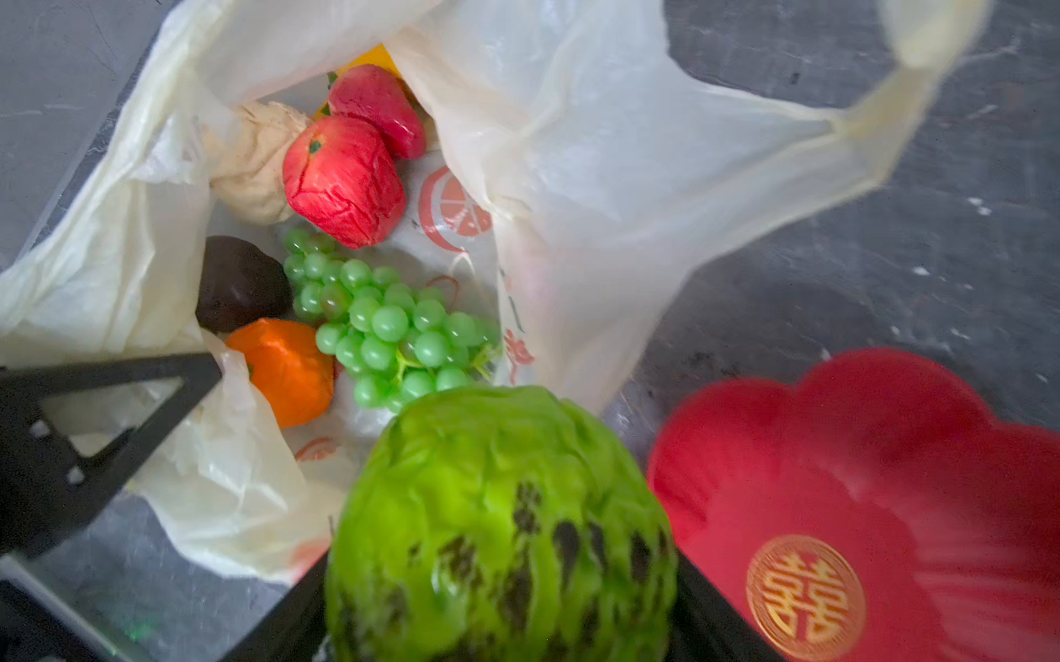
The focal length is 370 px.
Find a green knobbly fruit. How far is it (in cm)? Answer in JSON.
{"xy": [498, 516], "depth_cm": 5.8}
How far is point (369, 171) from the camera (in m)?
0.222
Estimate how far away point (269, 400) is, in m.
0.225
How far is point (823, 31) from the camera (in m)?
0.253
